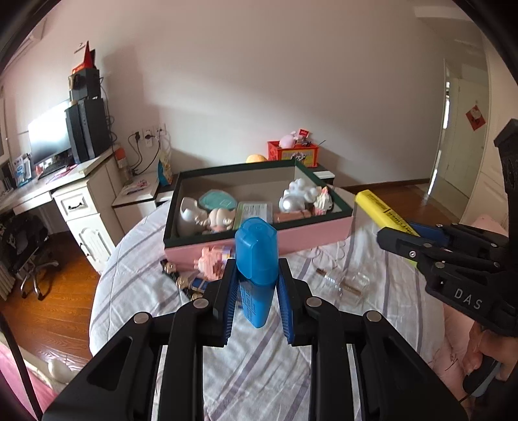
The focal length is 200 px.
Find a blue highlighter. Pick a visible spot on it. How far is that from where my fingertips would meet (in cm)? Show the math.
Where the fingertips would meet: pixel (254, 265), depth ≈ 13.1 cm
Blue highlighter: pixel (256, 237), depth ≈ 8.9 cm
Ahead = object depth - fingertip depth = 8.9 - 13.1 = -4.2 cm
Right of the fingertips ≈ 0.1 cm
Down from the fingertips ≈ -2.4 cm
Distance = √(ahead² + right² + down²) = √((-4.2)² + 0.1² + (-2.4)²) = 4.8 cm
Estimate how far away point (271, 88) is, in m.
1.226
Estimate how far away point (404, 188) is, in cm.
210.8
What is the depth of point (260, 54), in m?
1.071
